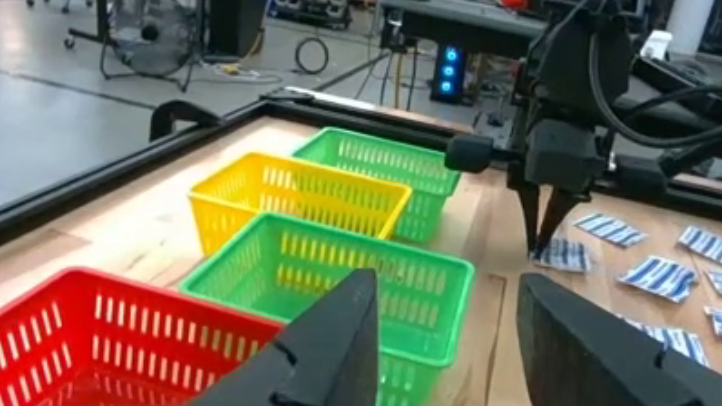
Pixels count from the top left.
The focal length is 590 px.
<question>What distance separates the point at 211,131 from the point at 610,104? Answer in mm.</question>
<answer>475 mm</answer>
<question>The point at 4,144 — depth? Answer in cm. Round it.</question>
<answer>241 cm</answer>
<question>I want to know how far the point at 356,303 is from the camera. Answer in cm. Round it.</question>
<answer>9 cm</answer>
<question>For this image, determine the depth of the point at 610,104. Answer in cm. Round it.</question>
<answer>40 cm</answer>
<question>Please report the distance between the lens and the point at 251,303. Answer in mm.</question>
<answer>419 mm</answer>
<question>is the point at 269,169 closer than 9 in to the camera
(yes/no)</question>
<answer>No</answer>
